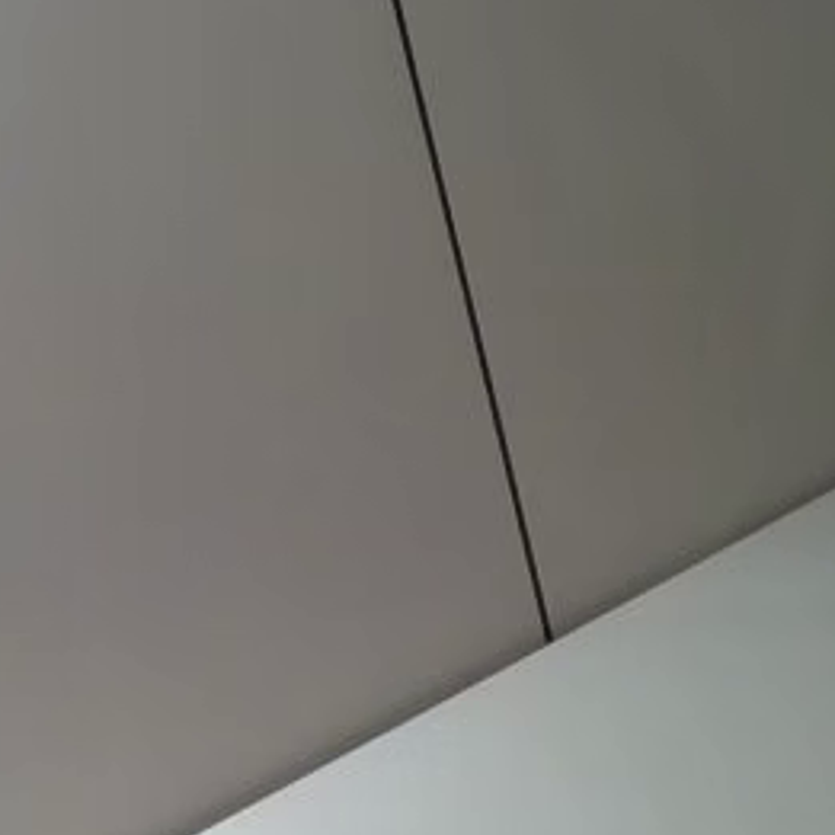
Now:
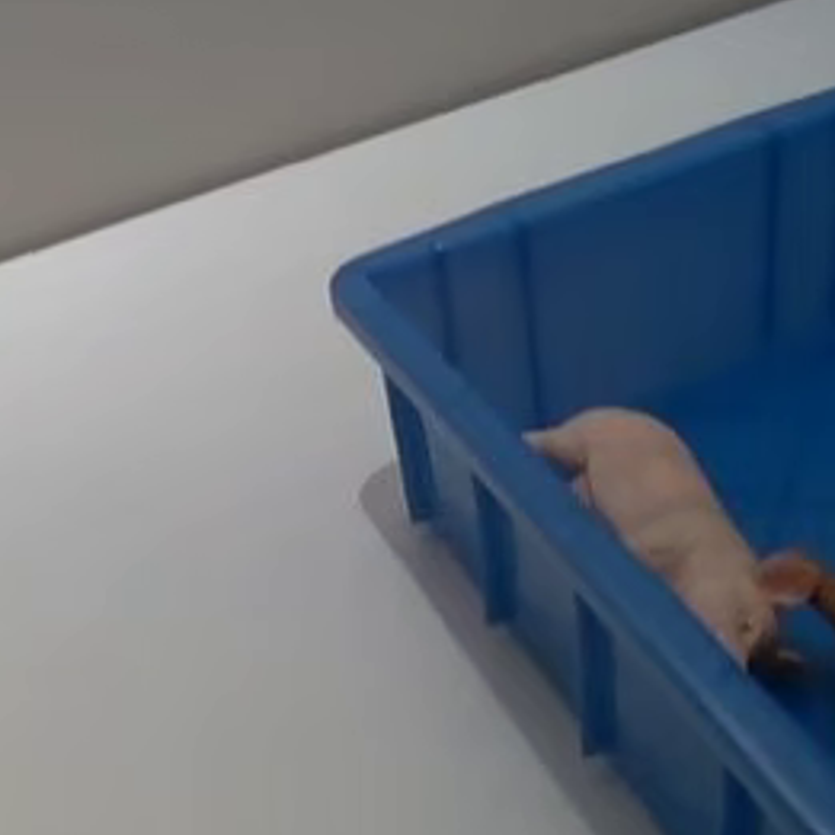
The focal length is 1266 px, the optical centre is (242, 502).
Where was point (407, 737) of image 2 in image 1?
out of view
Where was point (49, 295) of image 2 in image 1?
out of view
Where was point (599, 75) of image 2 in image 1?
[317, 789]
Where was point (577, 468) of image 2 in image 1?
out of view
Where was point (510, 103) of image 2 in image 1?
[236, 833]
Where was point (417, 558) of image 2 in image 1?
out of view
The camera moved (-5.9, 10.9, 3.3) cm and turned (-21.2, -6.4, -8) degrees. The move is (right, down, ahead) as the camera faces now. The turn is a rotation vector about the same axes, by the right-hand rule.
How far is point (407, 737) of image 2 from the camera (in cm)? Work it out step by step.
In image 1: out of view, so can't triangulate
Estimated depth ≈ 28.6 cm
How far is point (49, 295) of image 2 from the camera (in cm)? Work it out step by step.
In image 1: out of view, so can't triangulate
Estimated depth ≈ 48.1 cm
